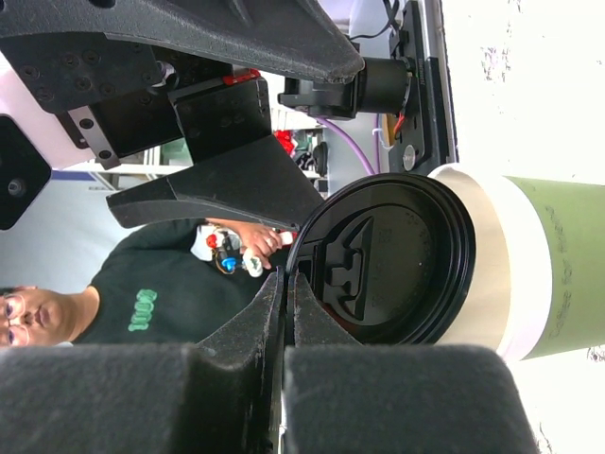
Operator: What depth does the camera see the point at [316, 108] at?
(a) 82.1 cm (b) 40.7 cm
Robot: b
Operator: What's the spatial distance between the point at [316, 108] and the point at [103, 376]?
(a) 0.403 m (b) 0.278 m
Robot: a
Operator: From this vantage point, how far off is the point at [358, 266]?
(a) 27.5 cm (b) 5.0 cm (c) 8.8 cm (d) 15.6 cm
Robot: d
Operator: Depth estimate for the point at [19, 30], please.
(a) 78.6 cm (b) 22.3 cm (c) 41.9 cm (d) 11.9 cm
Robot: d
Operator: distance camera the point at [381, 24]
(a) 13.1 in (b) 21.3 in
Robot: b
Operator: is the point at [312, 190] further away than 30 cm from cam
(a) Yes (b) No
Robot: b
